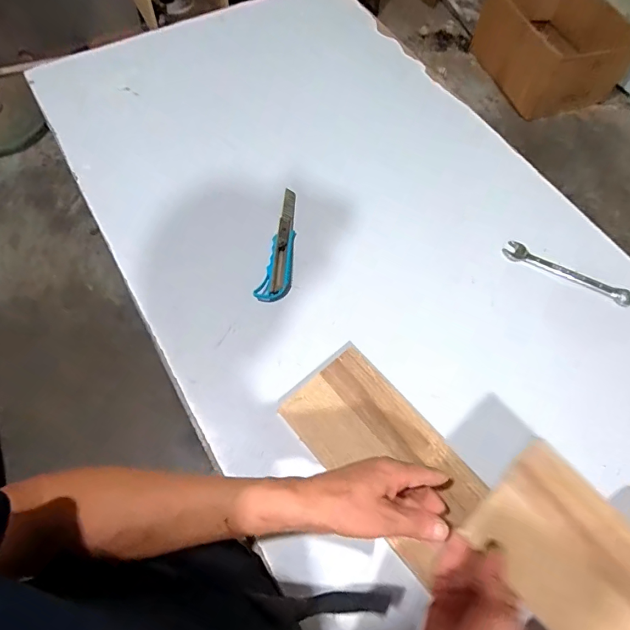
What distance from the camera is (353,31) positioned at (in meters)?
0.928

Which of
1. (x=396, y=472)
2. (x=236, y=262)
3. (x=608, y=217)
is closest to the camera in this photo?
(x=396, y=472)

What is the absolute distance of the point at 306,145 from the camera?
0.786m

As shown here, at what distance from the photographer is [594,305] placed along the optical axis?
672 mm

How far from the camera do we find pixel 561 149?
2078 millimetres

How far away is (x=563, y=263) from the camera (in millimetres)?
695

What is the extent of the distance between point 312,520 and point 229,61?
0.879 meters

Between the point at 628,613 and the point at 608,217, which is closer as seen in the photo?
the point at 628,613

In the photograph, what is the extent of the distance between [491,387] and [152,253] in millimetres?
552

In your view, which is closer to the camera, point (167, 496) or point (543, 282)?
point (167, 496)

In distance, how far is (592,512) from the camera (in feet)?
1.375

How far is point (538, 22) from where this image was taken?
228.4cm

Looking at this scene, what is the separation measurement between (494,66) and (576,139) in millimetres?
566

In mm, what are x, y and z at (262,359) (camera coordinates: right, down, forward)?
(-74, 63, 613)

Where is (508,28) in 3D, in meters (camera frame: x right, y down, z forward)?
(0.922, -1.365, 2.080)

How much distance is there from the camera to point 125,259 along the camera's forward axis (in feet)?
2.136

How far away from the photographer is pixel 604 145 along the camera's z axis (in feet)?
6.834

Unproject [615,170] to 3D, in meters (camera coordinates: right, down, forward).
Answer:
(1.409, -0.676, 2.046)

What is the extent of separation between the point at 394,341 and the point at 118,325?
141.4 cm

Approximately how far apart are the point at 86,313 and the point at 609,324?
175.7cm

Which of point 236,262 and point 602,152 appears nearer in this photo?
point 236,262

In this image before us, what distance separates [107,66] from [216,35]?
0.231 m

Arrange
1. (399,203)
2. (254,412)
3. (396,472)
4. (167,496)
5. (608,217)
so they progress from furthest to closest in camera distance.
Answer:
(608,217) > (399,203) > (254,412) > (396,472) > (167,496)
